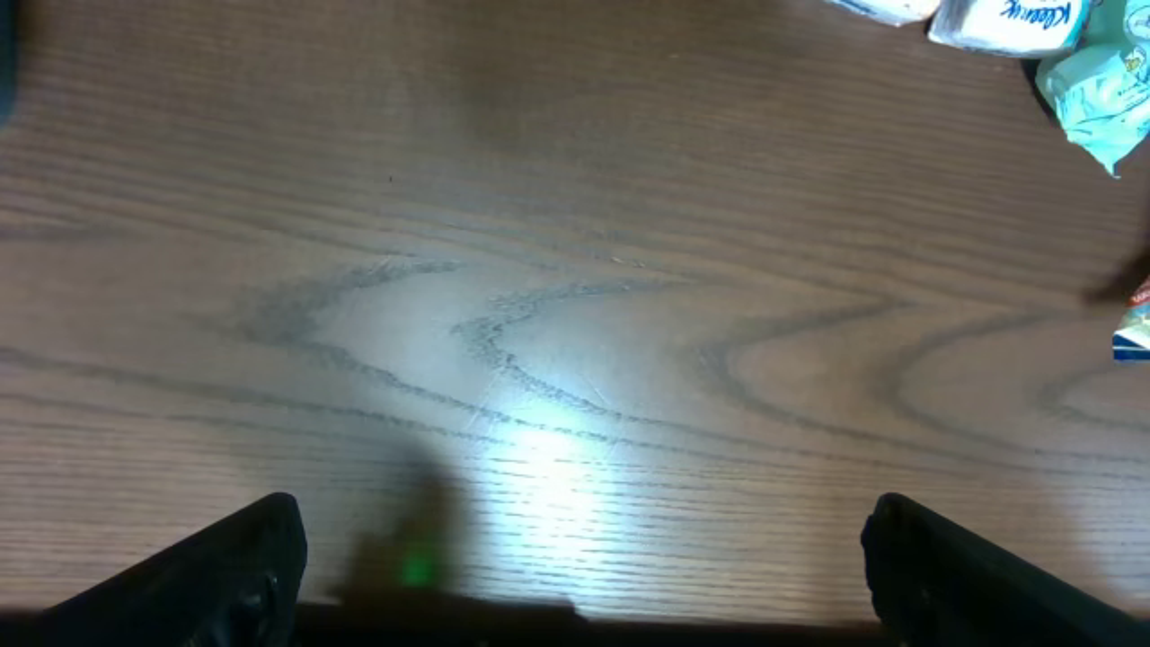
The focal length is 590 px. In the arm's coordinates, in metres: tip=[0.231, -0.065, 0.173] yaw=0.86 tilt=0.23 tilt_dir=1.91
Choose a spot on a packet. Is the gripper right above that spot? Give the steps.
Packet: pixel (1008, 27)
Going straight down, the gripper lands at: (531, 294)
Error right in the picture ≈ 0.188 m
Error up in the picture ≈ 0.114 m
Picture right, in the arm's axes = (cos(yaw), sin(yaw)) = (cos(0.86), sin(0.86)) = (0.652, 0.758)
Picture up, in the arm's axes = (-sin(yaw), cos(yaw)) = (-0.758, 0.652)
Move = error right * picture right + error up * picture up = 0.188 * (0.652, 0.758) + 0.114 * (-0.758, 0.652) = (0.036, 0.217) m
New position = tip + move = (0.231, -0.065) + (0.036, 0.217) = (0.267, 0.152) m
Length of the move = sqrt(0.036^2 + 0.217^2) = 0.220 m
Lined up (within 0.02 m)? 0.220 >= 0.02, so no
